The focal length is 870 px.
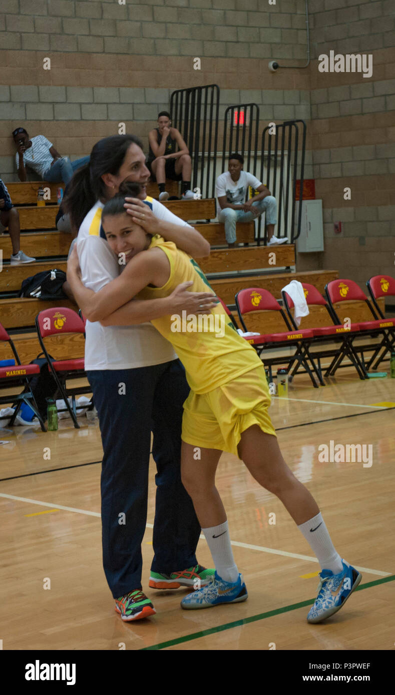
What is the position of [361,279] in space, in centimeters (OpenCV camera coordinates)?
(249, -104, 1322)

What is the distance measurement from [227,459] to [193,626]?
269 cm

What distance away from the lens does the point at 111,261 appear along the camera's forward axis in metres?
2.79

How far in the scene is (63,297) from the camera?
877 centimetres

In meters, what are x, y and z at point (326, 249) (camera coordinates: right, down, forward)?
(2.03, -1.54, 13.70)

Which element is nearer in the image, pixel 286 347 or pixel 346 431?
pixel 346 431

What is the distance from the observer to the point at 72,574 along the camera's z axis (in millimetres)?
3426

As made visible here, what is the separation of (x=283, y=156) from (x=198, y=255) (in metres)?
9.31

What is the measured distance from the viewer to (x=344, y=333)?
8359mm

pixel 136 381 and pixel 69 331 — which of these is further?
pixel 69 331

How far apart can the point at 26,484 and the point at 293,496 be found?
271 centimetres

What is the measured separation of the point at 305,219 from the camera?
13.5 metres

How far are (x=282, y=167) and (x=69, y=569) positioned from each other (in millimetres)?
8884

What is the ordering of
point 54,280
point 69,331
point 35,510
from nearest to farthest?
point 35,510, point 69,331, point 54,280

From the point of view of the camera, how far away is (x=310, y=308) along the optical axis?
1059 cm

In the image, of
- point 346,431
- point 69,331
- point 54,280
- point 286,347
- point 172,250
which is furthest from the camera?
point 286,347

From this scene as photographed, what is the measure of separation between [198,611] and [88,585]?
54 centimetres

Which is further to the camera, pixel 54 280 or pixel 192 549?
pixel 54 280

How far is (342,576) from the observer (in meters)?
2.73

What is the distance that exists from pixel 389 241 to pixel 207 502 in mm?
10647

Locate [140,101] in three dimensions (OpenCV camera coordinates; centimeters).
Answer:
(-80, -345, 1223)

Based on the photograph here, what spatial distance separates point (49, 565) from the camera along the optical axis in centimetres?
357

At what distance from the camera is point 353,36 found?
13086 mm
